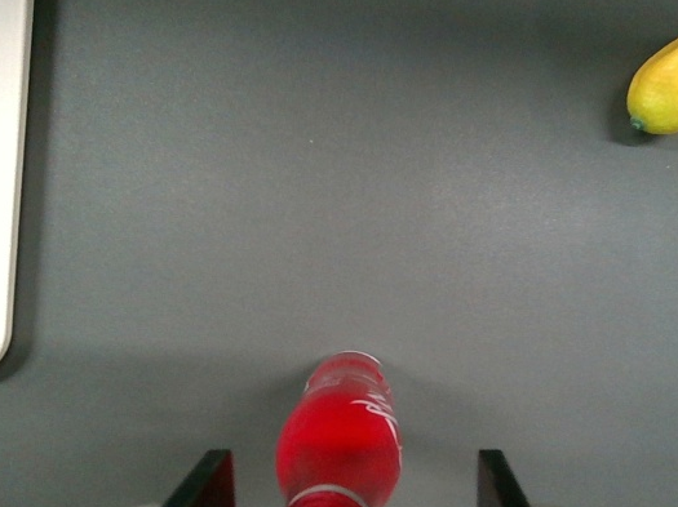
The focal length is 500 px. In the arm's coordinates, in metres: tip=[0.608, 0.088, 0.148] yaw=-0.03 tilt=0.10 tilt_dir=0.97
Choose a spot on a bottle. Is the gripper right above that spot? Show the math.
Bottle: at (339, 445)
Going straight down, the gripper lands at: (350, 441)
Gap right in the image ≈ -0.004 m
Gap up in the image ≈ -0.001 m
Image right, in the arm's axes = (cos(yaw), sin(yaw)) = (cos(-0.03), sin(-0.03)) = (1.000, -0.030)
Image up, in the arm's axes = (-sin(yaw), cos(yaw)) = (0.030, 1.000)
Move = gap right × image right + gap up × image up = -0.004 × (1.000, -0.030) + (-0.001) × (0.030, 1.000) = (-0.004, -0.001) m
Target = tip + move = (0.608, 0.088) + (-0.004, -0.001) = (0.604, 0.087) m
Distance to move = √((-0.004)² + (-0.001)²) = 0.004 m
Lined up (within 0.02 m)? 0.004 < 0.02, so yes
